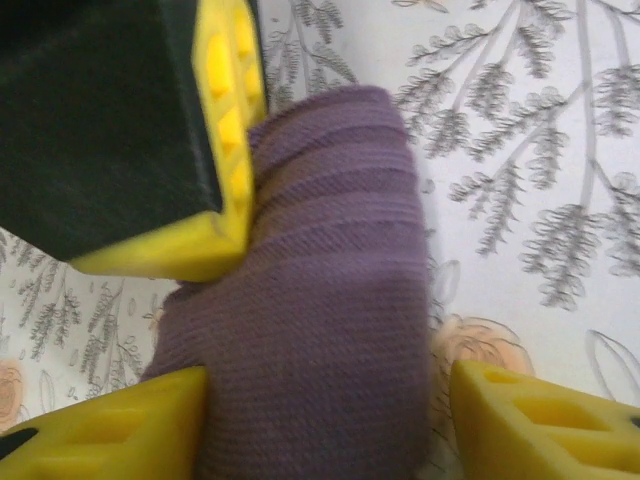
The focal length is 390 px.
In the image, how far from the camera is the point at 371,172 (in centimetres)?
8.4

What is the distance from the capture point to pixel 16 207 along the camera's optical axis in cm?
6.6

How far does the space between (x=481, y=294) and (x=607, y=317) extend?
0.027 metres

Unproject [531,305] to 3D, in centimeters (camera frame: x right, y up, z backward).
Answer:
(5.0, -1.6, -9.3)

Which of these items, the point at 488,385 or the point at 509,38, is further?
the point at 509,38

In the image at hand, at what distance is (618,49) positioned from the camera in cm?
9.7

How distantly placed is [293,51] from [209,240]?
0.102 metres

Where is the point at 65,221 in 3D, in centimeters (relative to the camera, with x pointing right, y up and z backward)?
(-4.5, 0.3, -6.8)

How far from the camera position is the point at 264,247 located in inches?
3.29

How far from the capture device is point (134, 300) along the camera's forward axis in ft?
0.496

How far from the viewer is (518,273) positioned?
0.096 metres

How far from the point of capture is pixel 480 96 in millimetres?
110

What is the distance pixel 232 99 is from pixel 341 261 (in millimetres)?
37

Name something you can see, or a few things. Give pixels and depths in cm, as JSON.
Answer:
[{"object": "purple sock", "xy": [320, 299], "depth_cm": 7.8}]

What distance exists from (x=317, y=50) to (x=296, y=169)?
7.5cm

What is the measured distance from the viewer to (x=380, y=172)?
0.279 ft

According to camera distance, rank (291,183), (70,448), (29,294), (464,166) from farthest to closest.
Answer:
(29,294) → (464,166) → (291,183) → (70,448)

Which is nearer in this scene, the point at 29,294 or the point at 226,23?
the point at 226,23
